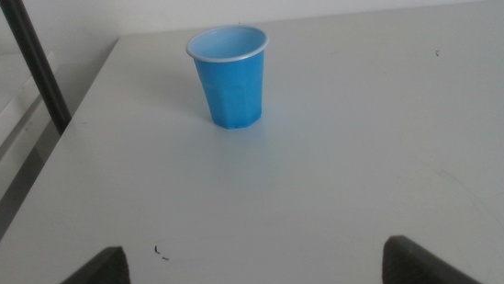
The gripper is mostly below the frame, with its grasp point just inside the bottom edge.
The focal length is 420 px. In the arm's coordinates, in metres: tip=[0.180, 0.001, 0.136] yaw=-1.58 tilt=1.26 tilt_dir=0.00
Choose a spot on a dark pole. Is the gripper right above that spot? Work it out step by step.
Dark pole: at (36, 59)
Spot straight below the gripper: below the image
Gap right in the image ~ -0.214 m
Gap up in the image ~ 0.320 m
Image right, in the arm's axes = (cos(yaw), sin(yaw)) = (cos(-1.58), sin(-1.58)) = (-0.009, -1.000)
Image up, in the arm's axes = (-sin(yaw), cos(yaw)) = (1.000, -0.009)
Move = gap right * image right + gap up * image up = -0.214 * (-0.009, -1.000) + 0.320 * (1.000, -0.009) = (0.322, 0.211) m
Target = tip + move = (0.180, 0.001) + (0.322, 0.211) = (0.502, 0.212) m
Distance to move = sqrt(0.322**2 + 0.211**2) = 0.385 m
Lined up (within 0.02 m)? 0.385 >= 0.02, so no
